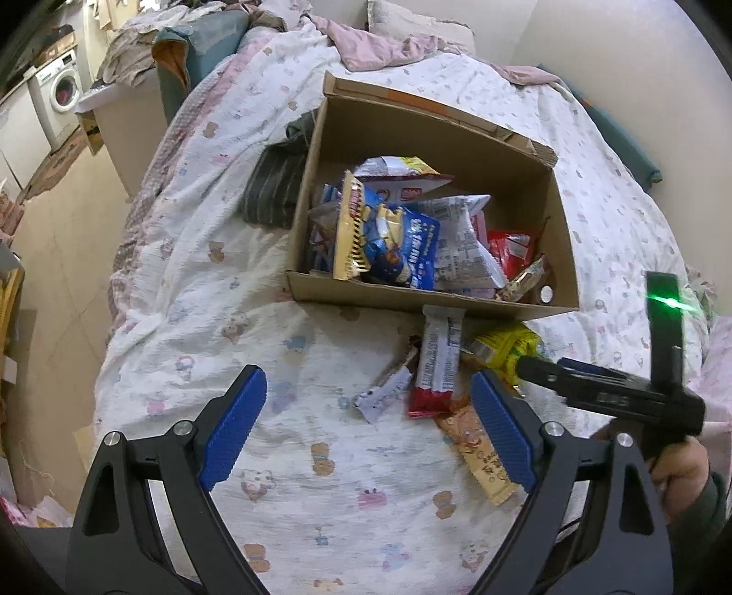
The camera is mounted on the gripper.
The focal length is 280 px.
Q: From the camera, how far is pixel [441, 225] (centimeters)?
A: 26.0 centimeters
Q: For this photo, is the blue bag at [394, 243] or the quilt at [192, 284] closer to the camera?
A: the blue bag
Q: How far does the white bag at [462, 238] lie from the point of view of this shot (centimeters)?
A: 24.4 centimeters
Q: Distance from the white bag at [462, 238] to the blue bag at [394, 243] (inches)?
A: 3.2 inches
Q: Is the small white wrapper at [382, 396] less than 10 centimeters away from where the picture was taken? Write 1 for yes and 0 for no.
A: 0
